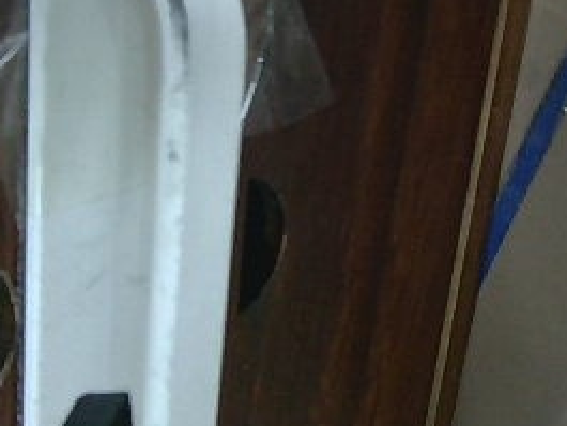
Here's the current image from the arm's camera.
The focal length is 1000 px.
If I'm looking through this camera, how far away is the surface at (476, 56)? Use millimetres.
roughly 286 mm

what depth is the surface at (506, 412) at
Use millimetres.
roughly 334 mm

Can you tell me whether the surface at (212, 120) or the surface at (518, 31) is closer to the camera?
the surface at (212, 120)

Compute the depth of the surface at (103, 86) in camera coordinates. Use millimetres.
roughly 186 mm

